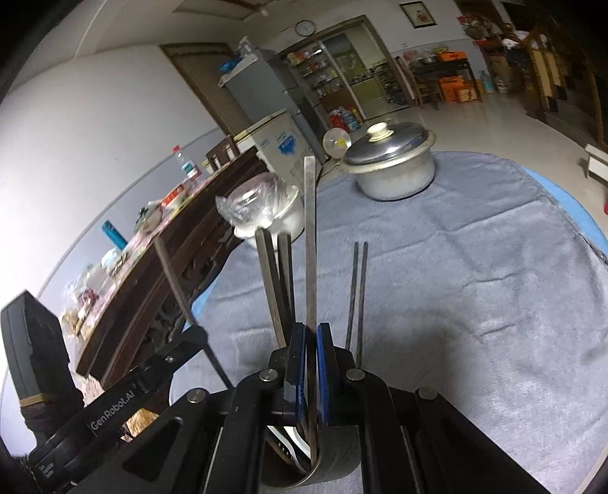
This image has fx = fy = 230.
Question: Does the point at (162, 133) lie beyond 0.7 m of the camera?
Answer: Yes.

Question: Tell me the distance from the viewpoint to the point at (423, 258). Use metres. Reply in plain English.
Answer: The camera is 0.31 m from the point at (423, 258).

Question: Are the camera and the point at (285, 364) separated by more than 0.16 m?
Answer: No.

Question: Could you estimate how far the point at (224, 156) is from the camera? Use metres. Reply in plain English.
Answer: About 1.32 m.

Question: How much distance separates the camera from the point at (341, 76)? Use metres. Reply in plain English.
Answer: The point at (341, 76) sits about 3.17 m away.

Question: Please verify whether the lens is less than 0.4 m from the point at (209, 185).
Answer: No.

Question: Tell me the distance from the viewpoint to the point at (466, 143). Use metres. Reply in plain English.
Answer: The point at (466, 143) sits about 1.55 m away.

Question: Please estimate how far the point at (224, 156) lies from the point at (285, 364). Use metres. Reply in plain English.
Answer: ~1.54 m

